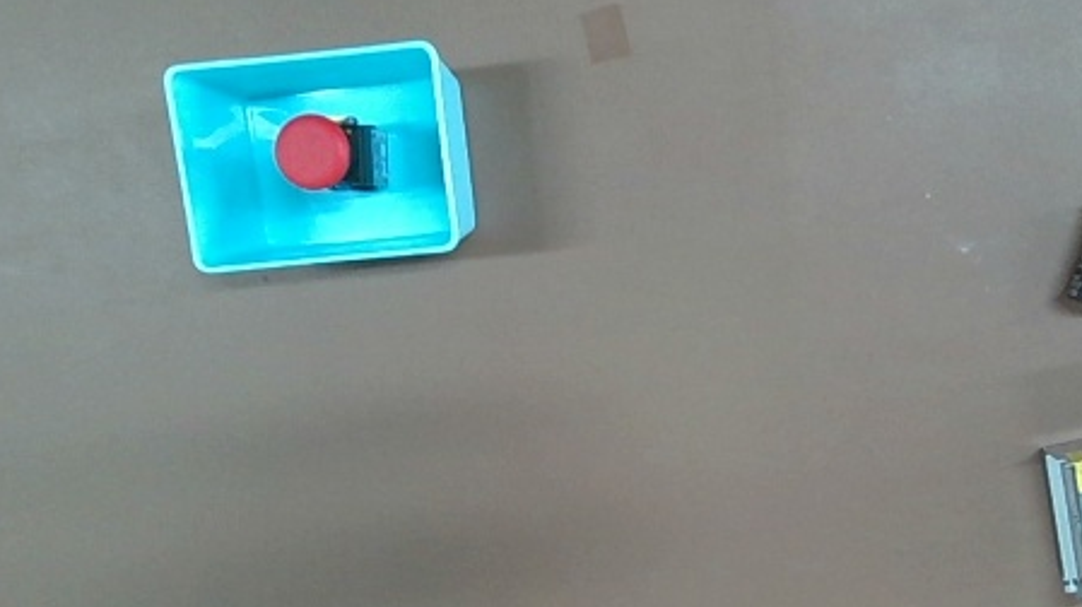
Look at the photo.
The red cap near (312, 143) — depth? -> 474 mm
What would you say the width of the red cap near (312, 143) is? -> 38 mm
